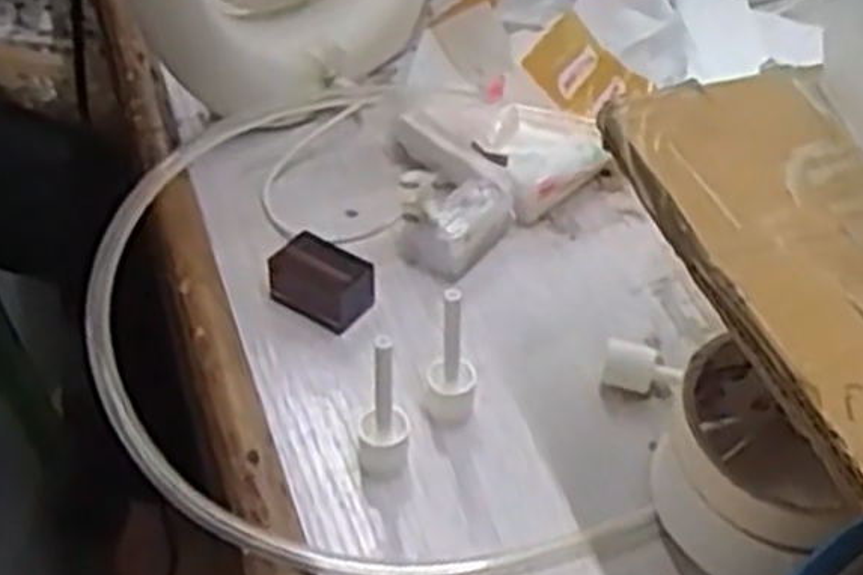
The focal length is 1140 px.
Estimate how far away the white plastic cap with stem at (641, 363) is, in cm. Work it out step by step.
Endpoints: (602, 360), (682, 378)
Physical size ~ 3.3 cm
Size in pixels = sqrt((682 - 602)**2 + (378 - 360)**2) = 82 px
Depth = focal length * physical size / size in pixels = 1140 * 3.3 / 82 = 45.9 cm
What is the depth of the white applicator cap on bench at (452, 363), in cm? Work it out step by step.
Endpoints: (458, 288), (447, 427)
Physical size ~ 5.4 cm
Size in pixels = sqrt((458 - 447)**2 + (427 - 288)**2) = 139 px
Depth = focal length * physical size / size in pixels = 1140 * 5.4 / 139 = 44.3 cm
